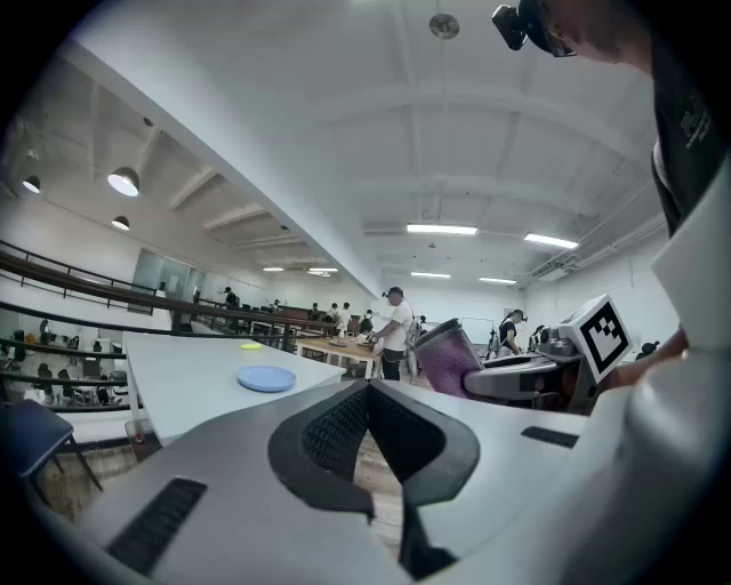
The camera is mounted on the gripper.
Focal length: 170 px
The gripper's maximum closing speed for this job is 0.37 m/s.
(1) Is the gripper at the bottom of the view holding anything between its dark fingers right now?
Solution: Nothing, it's empty
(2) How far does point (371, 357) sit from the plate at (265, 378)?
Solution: ~1.38 meters
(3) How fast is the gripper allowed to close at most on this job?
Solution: The gripper may close at no more than 0.37 m/s.
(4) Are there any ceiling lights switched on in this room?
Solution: Yes, several ceiling lights are glowing.
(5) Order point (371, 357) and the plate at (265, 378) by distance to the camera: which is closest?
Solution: Going with the plate at (265, 378).
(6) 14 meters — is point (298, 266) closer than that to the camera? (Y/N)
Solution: Y
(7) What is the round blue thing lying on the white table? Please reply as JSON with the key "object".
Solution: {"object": "plate"}
